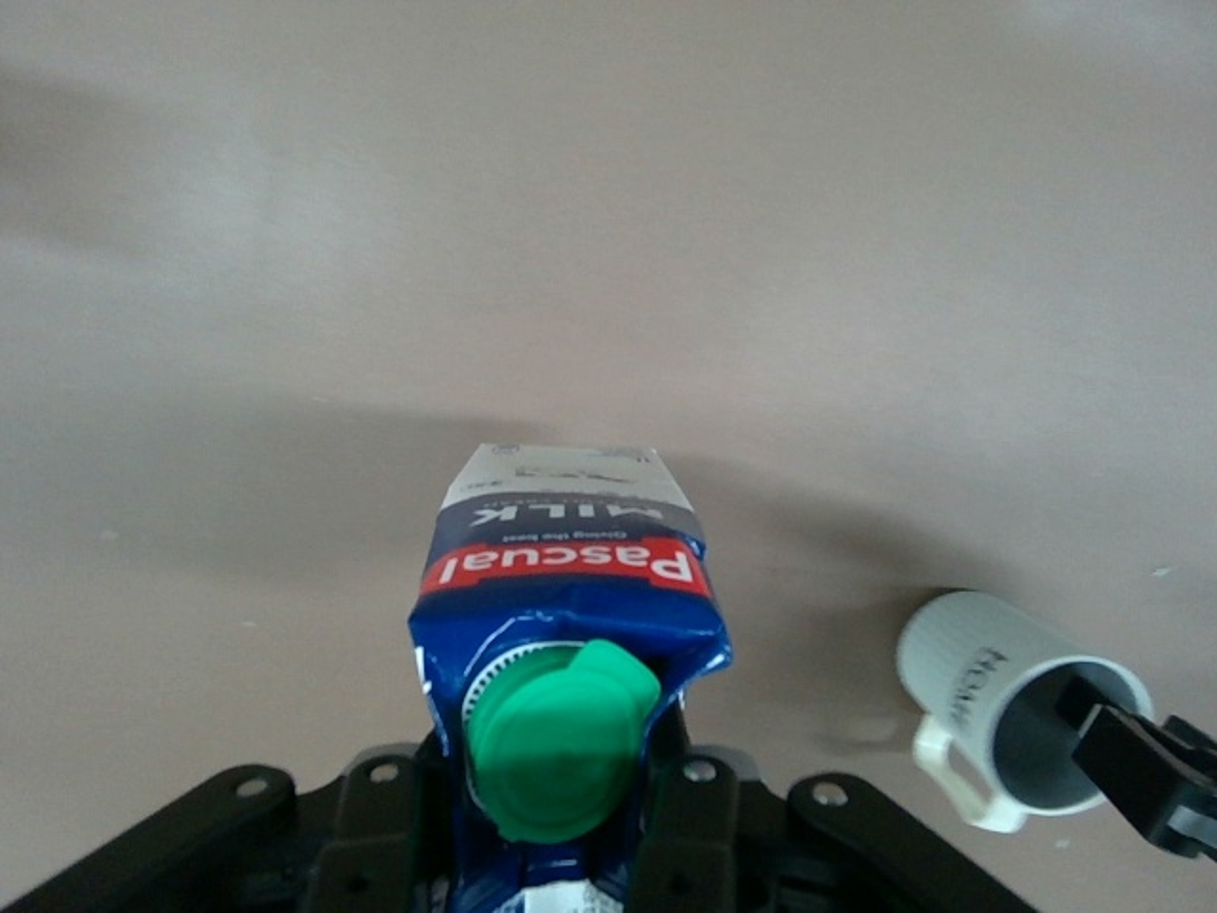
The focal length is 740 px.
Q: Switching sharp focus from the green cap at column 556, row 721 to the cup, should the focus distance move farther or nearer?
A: farther
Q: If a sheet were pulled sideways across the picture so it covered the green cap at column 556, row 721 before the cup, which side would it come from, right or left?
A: left
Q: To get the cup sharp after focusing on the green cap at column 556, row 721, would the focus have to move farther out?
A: yes
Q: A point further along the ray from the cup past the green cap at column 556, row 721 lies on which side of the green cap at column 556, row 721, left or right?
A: left
